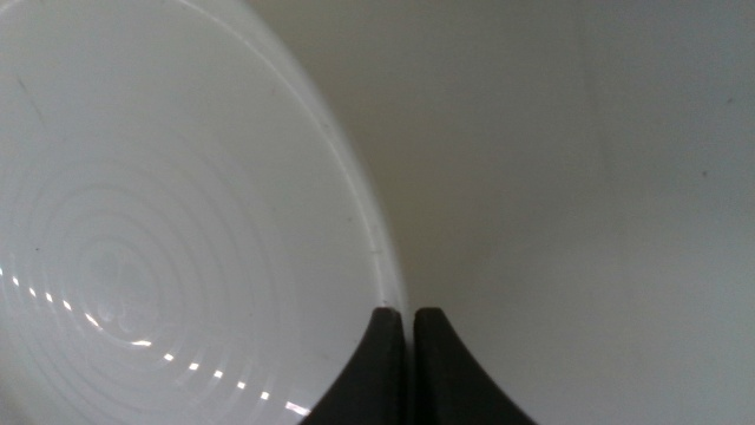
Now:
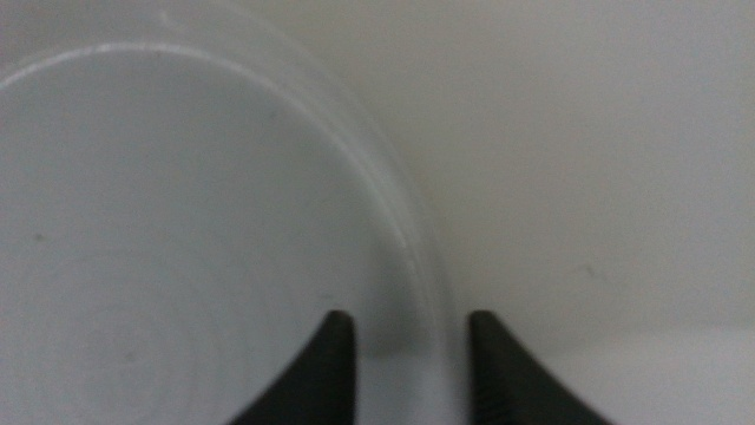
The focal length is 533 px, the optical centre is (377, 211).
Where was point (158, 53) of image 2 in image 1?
out of view
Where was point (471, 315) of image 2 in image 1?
on the gripper
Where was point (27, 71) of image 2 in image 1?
out of view
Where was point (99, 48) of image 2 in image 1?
out of view
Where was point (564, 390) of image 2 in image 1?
on the gripper
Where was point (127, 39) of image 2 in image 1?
out of view
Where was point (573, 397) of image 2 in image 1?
on the gripper
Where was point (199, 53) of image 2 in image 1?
out of view
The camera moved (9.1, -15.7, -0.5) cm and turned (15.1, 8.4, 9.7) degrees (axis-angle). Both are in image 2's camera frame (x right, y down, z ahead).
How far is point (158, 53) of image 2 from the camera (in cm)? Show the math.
Match in image 1: out of view, so can't triangulate
Depth ≈ 12.2 cm
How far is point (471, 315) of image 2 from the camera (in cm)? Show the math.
Match in image 1: it moves with the camera, so can't triangulate
Depth ≈ 11.4 cm
